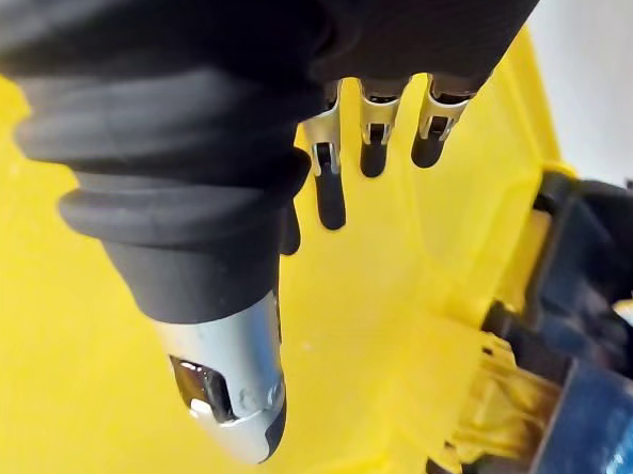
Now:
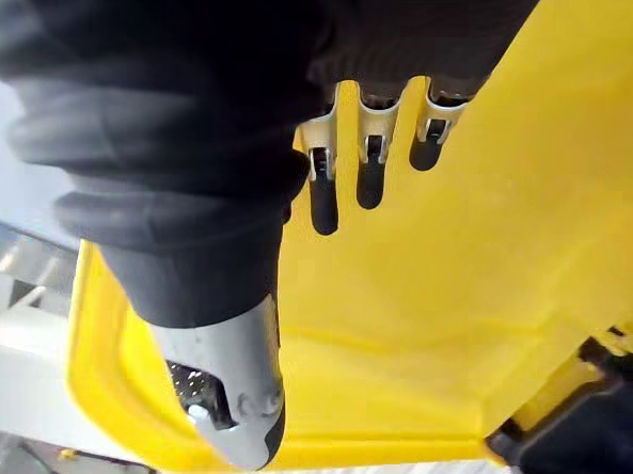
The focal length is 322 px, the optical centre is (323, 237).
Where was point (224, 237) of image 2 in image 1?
on the gripper
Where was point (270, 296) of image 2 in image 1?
on the gripper
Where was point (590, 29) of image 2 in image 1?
[408, 105]
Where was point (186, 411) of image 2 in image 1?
on the gripper
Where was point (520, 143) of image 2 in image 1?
[374, 203]
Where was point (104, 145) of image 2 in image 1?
on the gripper
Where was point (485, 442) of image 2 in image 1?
out of view
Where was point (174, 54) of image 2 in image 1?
on the gripper
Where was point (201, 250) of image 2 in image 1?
on the gripper
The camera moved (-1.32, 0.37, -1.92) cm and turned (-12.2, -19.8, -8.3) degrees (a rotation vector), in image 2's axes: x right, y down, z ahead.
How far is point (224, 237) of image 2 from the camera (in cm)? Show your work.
In image 1: it moves with the camera, so can't triangulate
Depth ≈ 5.4 cm
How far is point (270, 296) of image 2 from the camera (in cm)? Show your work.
In image 1: it moves with the camera, so can't triangulate
Depth ≈ 6.9 cm
